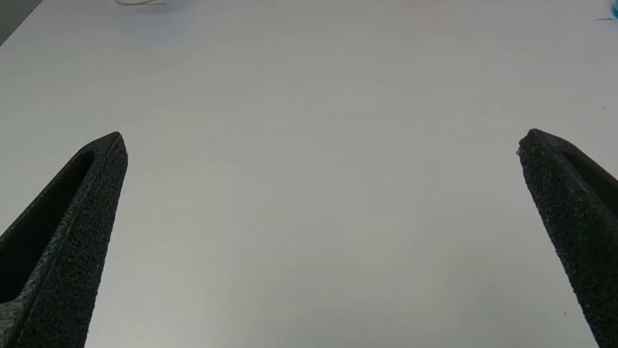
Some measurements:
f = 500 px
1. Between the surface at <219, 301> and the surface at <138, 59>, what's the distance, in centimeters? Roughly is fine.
27 cm
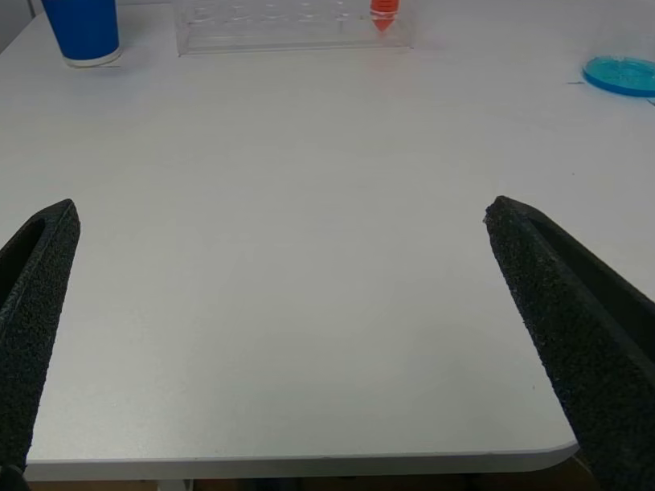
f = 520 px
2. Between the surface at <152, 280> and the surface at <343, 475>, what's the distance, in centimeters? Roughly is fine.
14 cm
